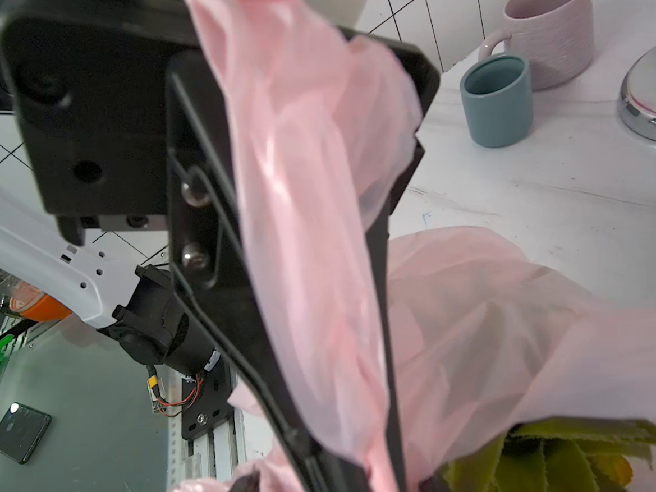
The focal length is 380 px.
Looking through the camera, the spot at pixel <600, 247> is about 343 mm away.
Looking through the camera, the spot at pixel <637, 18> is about 497 mm away.
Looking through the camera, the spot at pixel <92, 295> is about 368 mm away.
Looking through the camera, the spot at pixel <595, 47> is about 502 mm away.
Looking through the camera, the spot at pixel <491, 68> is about 466 mm away.
